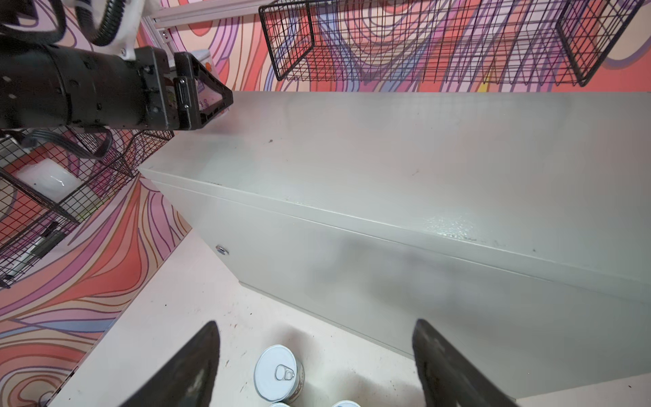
lateral correction for the can near column 277, row 373 = left
forward distance from the gripper tips along the gripper's axis to the can near column 277, row 373 (cm) = 15.7
wrist-cam vertical offset from the gripper's centerline to the can near column 277, row 373 (cm) = 31.9 down
